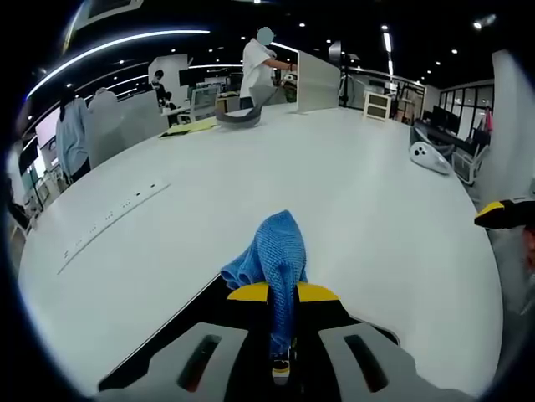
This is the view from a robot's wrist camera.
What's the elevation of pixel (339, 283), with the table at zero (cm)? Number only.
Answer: 0.0
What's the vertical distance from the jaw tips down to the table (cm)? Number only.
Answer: 2.1
